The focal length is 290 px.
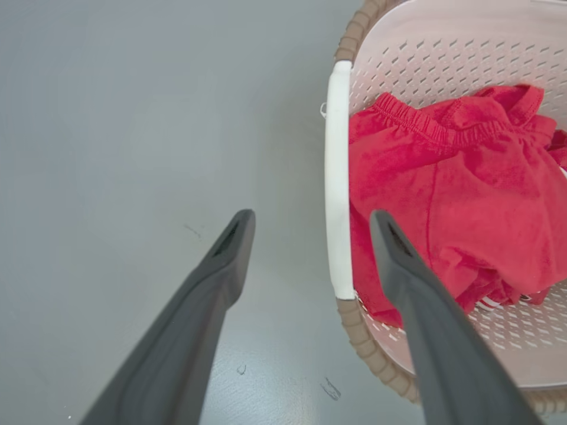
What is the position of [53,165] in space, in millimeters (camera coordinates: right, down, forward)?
(-211, -43, 270)

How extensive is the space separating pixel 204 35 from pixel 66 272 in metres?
0.256

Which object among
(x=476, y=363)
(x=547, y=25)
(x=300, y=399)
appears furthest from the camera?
(x=300, y=399)

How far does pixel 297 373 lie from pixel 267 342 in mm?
41

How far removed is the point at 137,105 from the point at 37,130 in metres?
0.090

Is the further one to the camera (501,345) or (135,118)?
(135,118)

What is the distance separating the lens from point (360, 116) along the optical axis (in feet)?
0.700

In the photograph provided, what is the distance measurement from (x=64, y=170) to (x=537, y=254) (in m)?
0.378

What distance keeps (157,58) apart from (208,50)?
4.8cm

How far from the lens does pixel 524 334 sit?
186 millimetres

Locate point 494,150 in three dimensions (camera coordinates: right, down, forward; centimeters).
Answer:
(13.9, -4.1, 17.8)

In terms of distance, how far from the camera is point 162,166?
276mm

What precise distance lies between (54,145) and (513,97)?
391mm

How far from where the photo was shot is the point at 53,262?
0.273m

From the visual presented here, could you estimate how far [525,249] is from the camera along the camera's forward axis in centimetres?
16.0

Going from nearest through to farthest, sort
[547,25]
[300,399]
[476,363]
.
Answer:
[476,363], [547,25], [300,399]

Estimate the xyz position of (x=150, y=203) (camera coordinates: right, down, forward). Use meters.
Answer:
(-0.123, -0.009, 0.275)

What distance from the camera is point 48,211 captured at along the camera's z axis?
10.71 inches

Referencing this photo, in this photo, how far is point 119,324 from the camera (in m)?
0.274

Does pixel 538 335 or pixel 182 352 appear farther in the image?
pixel 538 335

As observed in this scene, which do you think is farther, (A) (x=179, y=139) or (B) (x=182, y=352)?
(A) (x=179, y=139)

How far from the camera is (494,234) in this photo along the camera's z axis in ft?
0.518

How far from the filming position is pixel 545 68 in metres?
0.185
